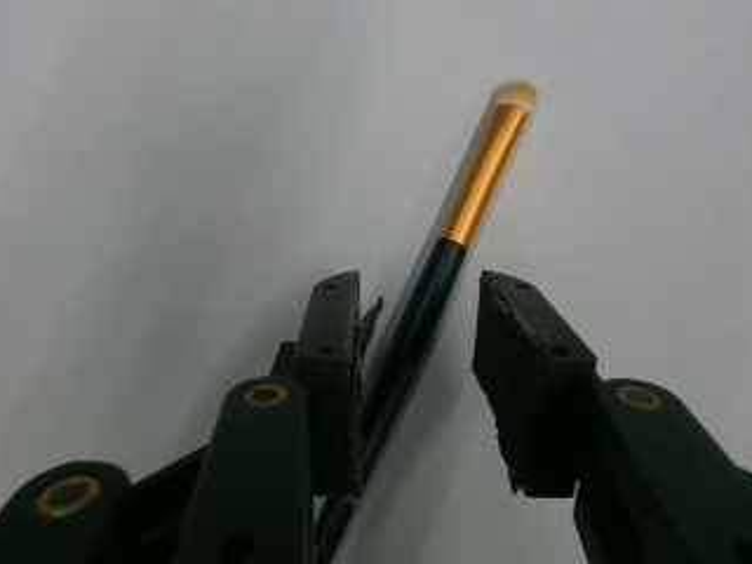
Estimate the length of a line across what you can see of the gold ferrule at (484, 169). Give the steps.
Physical span ≈ 3.6 cm
Edge pixels: (453, 241), (513, 105)
Span in pixels = √((513 - 453)² + (241 - 105)²) = 149 px
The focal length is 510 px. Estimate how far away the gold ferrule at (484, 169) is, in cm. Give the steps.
Depth = focal length × physical span / span in pixels = 510 × 3.6 / 149 = 12.3 cm
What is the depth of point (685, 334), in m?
0.12
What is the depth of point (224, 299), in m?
0.12
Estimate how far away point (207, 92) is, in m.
0.12
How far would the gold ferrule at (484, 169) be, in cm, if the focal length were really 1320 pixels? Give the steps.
Depth = focal length × physical span / span in pixels = 1320 × 3.6 / 149 = 31.9 cm
